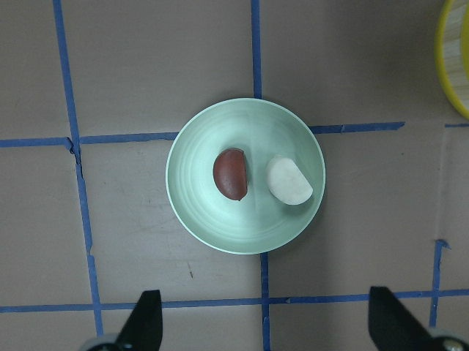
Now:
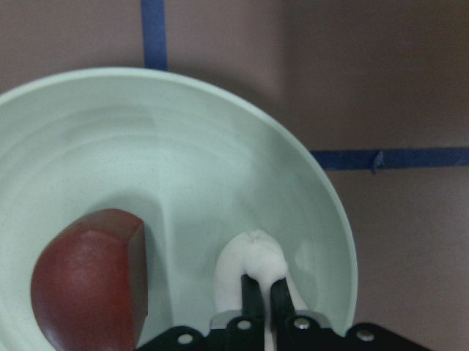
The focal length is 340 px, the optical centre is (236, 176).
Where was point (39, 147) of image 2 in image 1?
[210, 125]
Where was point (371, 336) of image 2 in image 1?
on the gripper
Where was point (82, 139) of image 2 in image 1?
[224, 122]
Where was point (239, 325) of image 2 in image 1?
on the gripper
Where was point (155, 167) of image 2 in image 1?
[248, 131]
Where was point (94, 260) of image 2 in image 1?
[234, 158]
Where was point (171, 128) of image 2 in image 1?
[254, 117]
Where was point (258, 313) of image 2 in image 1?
on the gripper
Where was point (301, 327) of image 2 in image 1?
on the gripper
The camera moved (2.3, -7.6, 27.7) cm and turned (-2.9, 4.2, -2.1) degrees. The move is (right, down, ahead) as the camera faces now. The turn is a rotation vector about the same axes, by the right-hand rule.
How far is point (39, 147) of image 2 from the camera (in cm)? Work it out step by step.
In image 1: (210, 125)
Lens distortion: small
Corrected for the turn = (210, 125) rotated by (2.9, -4.2, 2.1) degrees = (187, 105)
Disparity in x = 187 - 39 = 148 px
Pixels from centre = 187 - 236 = -49 px
Depth = (focal length * move right - pixels from centre * move ahead) / disparity = (340 * 2.3 - (-49) * 27.7) / 148 = (782 - (-1357.3)) / 148 = 2139.3 / 148 = 14.5 cm
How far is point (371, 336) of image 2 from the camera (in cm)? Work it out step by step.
In image 1: it moves with the camera, so can't triangulate
Estimated depth: about 10.3 cm
